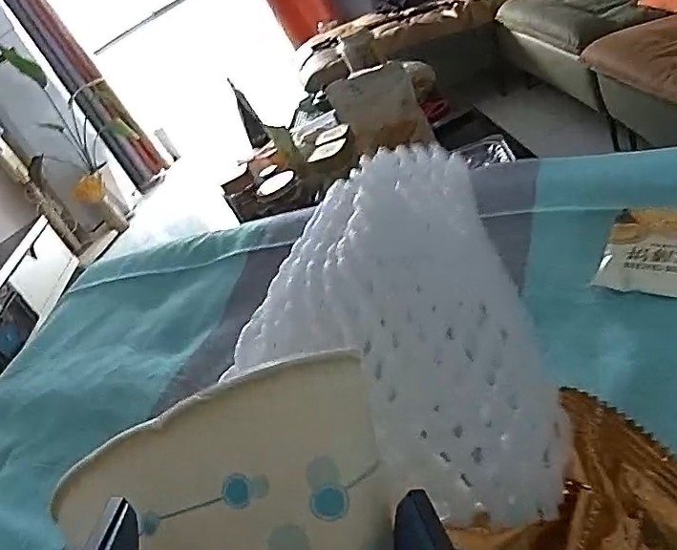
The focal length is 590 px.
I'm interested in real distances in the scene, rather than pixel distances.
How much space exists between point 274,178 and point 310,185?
100mm

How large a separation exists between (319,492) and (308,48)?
288.4 centimetres

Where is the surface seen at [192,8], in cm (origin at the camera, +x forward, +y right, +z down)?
(337.5, -85.8, -171.9)

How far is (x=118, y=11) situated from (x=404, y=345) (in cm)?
389.4

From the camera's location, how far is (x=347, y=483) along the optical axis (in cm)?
11.0

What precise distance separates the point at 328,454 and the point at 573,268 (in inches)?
5.77

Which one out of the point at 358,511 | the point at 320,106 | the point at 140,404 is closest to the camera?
the point at 358,511

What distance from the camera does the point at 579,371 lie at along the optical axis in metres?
0.180

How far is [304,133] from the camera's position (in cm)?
117.0

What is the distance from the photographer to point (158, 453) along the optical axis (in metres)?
0.116

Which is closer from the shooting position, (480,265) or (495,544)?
(495,544)

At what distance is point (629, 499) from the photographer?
0.123 m

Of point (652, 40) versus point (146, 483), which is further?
point (652, 40)

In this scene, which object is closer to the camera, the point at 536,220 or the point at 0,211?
the point at 536,220

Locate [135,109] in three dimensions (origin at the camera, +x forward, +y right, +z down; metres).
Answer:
(3.667, -1.316, -1.144)

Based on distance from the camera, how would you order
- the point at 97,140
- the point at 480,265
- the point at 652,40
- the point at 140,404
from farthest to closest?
the point at 97,140, the point at 652,40, the point at 140,404, the point at 480,265

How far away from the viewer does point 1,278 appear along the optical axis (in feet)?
7.334

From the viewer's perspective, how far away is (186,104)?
3699 millimetres

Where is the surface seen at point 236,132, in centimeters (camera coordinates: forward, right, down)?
(360.8, -62.1, -91.2)

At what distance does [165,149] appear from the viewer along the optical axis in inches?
147.24

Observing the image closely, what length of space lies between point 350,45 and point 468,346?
5.552ft

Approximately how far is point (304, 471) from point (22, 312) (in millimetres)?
2516

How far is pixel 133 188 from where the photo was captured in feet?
11.420
